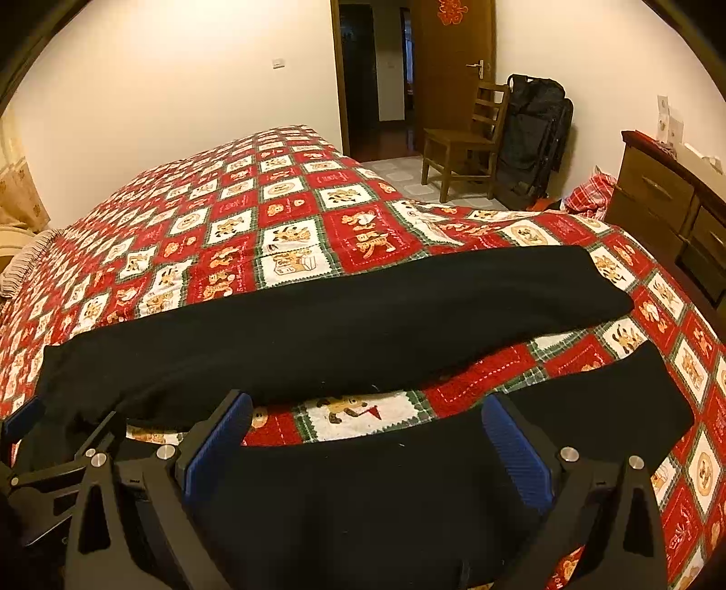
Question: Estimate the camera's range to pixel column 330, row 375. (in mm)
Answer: 197 millimetres

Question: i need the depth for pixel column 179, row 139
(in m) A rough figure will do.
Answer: 1.44 metres

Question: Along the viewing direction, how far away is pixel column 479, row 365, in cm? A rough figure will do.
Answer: 19 centimetres

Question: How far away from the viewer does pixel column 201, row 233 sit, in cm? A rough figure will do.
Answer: 39 centimetres

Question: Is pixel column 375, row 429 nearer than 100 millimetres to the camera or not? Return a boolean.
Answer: False

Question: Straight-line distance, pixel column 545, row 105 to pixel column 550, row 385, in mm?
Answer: 1714 millimetres

